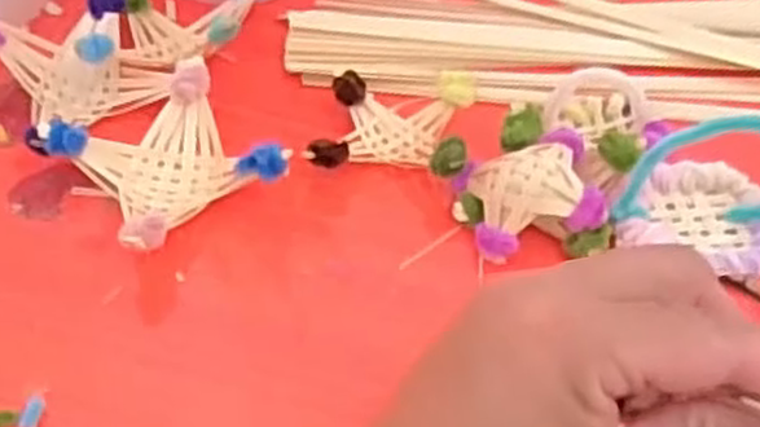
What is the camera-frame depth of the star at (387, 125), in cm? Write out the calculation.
Edges: (306, 156), (474, 79)
Physical size across the line of sight ~ 8.5 cm
Size in the image = sqrt((474 - 306)**2 + (156 - 79)**2) = 185 px
Focal length ~ 970 px
Distance = focal length * physical size / size in the image = 970 * 8.5 / 185 = 44.6 cm
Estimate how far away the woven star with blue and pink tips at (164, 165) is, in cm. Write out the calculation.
Edges: (118, 239), (281, 145)
Physical size across the line of sight ~ 8.3 cm
Size in the image = sqrt((281 - 118)**2 + (239 - 145)**2) = 188 px
Distance = focal length * physical size / size in the image = 970 * 8.3 / 188 = 42.8 cm
